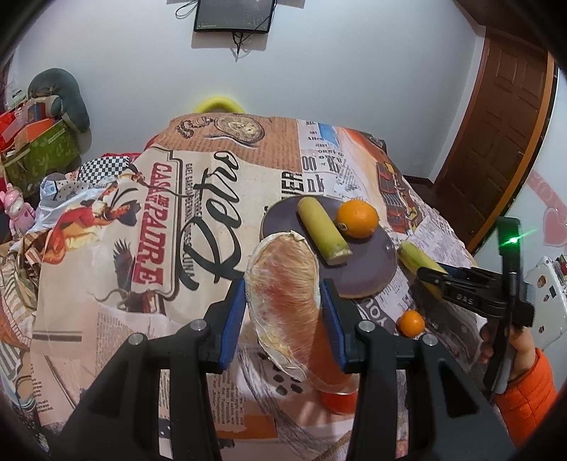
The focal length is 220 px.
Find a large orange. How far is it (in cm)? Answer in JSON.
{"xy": [357, 217], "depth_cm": 29.1}
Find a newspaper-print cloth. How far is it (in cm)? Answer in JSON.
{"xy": [142, 248], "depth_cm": 21.3}
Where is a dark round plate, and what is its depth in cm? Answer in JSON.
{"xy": [372, 273], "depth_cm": 26.4}
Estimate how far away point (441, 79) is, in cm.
113.9
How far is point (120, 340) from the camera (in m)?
0.156
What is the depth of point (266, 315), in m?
0.104
